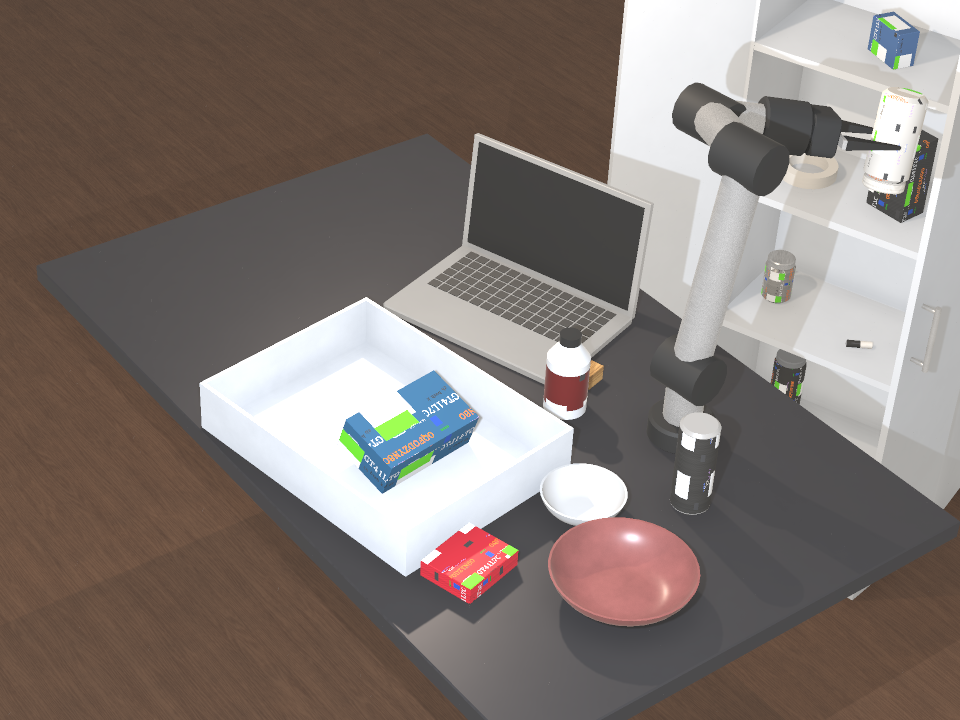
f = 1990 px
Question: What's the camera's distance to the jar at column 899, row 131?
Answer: About 270 centimetres.

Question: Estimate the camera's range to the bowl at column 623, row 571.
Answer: About 248 centimetres.

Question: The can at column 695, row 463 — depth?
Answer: About 252 centimetres.

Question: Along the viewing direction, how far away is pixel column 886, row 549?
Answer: About 254 centimetres.

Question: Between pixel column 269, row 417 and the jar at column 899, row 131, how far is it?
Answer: About 94 centimetres.

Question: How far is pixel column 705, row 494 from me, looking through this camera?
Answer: About 256 centimetres.

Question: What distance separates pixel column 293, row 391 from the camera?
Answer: About 275 centimetres.

